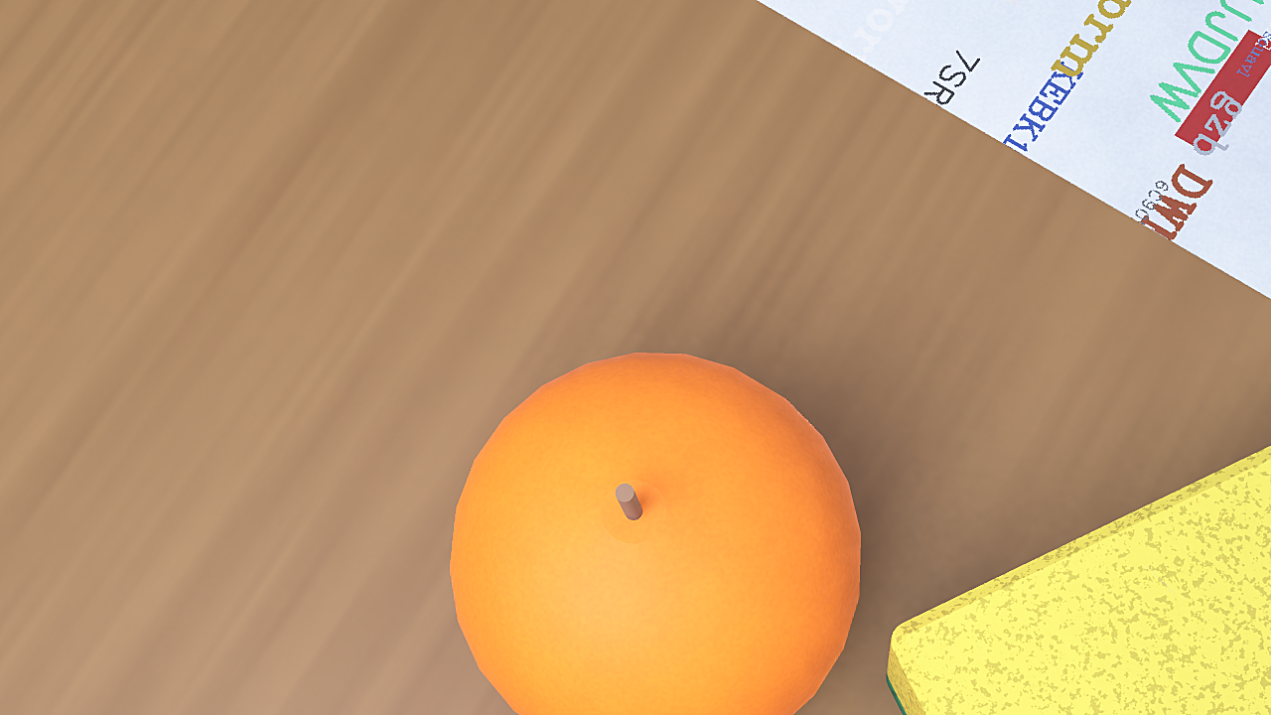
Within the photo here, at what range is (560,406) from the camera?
0.810 feet

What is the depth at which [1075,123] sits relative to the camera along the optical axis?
1.008 feet

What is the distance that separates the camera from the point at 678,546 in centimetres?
23.3

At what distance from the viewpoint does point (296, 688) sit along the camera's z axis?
29.0 cm

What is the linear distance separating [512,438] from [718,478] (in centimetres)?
3.2

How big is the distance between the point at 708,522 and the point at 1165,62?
13.7cm

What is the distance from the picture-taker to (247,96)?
32.9 cm

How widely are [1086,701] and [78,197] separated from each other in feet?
0.673

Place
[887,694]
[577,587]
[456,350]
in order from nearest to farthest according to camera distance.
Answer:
1. [577,587]
2. [887,694]
3. [456,350]

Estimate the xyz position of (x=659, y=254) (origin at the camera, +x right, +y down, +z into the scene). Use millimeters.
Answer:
(4, -18, 309)

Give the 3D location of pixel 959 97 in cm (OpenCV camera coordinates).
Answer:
(5.9, -4.7, 31.2)

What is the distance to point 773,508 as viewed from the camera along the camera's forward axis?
23.7cm

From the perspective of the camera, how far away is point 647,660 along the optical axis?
233 mm

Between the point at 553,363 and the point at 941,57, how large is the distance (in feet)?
0.297

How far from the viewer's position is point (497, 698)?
286 millimetres

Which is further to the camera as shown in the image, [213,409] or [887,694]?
[213,409]

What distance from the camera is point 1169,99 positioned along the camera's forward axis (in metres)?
0.307

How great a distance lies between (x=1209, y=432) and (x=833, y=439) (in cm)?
6.2

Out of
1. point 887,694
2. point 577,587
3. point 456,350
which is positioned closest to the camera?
point 577,587

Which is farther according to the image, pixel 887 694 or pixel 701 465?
pixel 887 694

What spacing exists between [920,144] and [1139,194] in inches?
1.54

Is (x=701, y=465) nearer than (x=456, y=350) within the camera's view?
Yes

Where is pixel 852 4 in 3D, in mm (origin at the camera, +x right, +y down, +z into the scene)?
(40, -66, 320)
